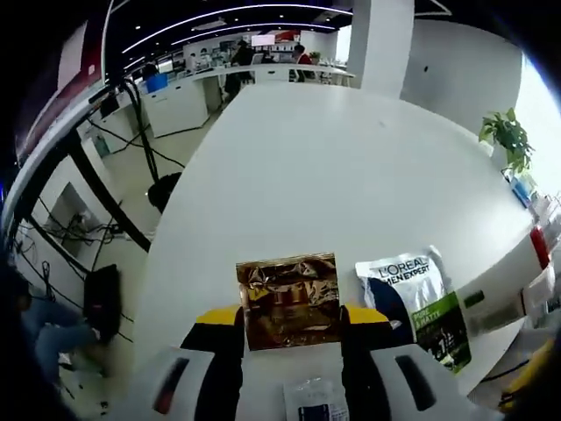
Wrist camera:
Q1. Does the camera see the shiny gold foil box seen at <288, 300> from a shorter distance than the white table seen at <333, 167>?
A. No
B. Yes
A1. B. Yes

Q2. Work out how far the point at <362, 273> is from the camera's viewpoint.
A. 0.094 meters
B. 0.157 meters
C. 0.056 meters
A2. B. 0.157 meters

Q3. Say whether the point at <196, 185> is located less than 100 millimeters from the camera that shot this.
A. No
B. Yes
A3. A. No

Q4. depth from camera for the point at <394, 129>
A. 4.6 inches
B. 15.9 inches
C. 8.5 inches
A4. B. 15.9 inches

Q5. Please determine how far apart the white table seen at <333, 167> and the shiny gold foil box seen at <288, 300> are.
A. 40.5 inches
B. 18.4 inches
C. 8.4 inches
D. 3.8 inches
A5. C. 8.4 inches

